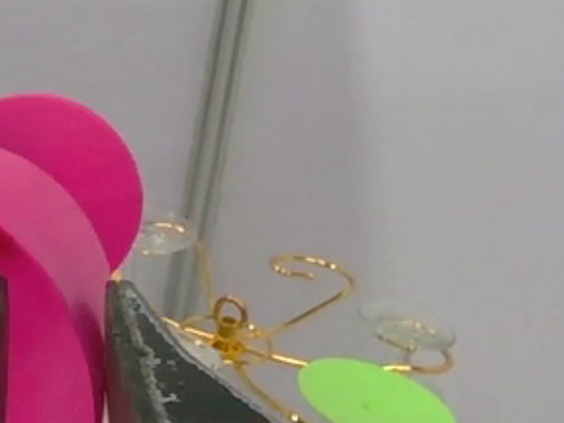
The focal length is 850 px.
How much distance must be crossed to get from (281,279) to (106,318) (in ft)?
2.807

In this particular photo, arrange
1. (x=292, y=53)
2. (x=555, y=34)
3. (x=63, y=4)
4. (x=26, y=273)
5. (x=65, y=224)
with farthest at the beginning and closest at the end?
(x=292, y=53)
(x=63, y=4)
(x=555, y=34)
(x=65, y=224)
(x=26, y=273)

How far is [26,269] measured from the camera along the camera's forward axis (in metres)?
0.135

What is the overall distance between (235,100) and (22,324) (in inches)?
34.62

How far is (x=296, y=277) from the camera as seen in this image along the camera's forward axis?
0.963 metres

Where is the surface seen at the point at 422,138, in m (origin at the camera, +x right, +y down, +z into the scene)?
(0.125, -0.069, 0.840)

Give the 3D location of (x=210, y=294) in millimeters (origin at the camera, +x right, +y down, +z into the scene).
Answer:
(-90, 102, 1052)

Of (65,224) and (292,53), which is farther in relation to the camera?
(292,53)

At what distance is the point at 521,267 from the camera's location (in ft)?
2.583

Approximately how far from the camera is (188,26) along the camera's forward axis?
0.944 meters

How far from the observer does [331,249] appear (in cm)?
93.0

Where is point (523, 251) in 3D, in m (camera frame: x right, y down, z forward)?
(0.197, 0.033, 0.784)

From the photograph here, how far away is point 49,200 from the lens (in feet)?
0.530

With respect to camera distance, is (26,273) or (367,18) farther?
(367,18)

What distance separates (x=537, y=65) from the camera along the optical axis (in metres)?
0.757

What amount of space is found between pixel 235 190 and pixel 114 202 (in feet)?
2.435

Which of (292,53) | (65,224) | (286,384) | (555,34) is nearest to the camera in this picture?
(65,224)

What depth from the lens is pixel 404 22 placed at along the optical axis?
83.8 centimetres

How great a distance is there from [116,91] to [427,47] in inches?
12.57

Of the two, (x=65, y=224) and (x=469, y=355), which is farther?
(x=469, y=355)

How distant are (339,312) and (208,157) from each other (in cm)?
23.8

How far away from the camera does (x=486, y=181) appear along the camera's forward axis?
80.0 centimetres

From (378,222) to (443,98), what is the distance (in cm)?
13.9
